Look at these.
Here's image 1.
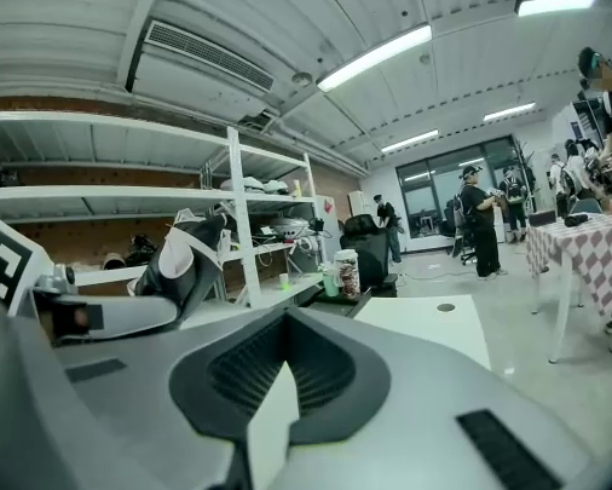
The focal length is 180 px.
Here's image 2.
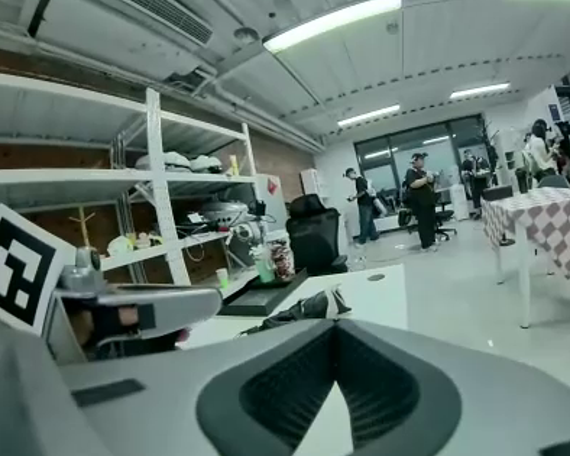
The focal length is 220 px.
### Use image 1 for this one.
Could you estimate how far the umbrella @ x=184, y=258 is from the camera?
I'd say 0.5 ft.

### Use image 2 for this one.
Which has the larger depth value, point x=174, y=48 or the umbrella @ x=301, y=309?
Point x=174, y=48, I'd say.

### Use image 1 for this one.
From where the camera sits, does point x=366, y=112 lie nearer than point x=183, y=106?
no

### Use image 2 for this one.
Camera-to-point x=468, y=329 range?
About 3.5 ft.

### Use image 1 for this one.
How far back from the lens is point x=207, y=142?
Somewhere near 3.4 ft.

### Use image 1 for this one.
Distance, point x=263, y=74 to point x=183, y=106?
I'd say 3.0 ft.

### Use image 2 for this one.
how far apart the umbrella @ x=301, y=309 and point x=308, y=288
0.9 ft

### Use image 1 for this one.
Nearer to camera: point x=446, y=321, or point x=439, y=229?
Point x=446, y=321, it seems.

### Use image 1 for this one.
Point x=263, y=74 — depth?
Maybe 4.3 ft.

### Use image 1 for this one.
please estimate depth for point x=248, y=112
Somewhere near 5.5 ft.

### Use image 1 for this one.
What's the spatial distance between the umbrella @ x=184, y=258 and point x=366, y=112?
About 11.3 ft, straight-line.

